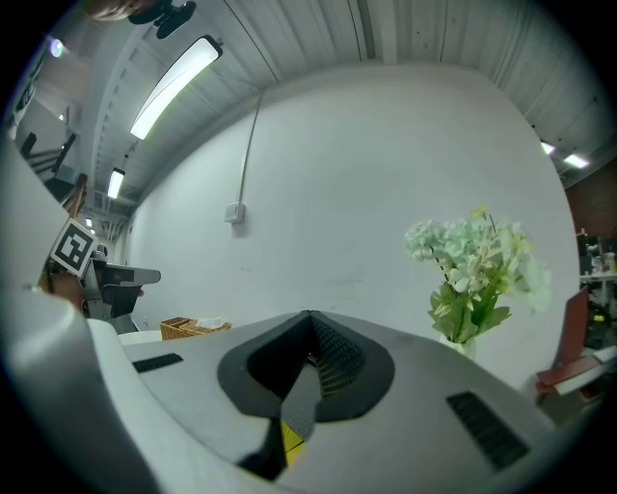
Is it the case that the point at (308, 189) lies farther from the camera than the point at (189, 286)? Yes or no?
no

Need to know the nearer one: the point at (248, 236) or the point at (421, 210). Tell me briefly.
The point at (421, 210), I think.

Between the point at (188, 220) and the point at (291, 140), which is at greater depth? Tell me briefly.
The point at (188, 220) sits farther back.

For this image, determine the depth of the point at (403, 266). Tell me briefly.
42.7cm or so.

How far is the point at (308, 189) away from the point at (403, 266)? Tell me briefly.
Looks like 46.0cm.

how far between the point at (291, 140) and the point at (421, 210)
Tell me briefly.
Somewhere around 69.3cm.

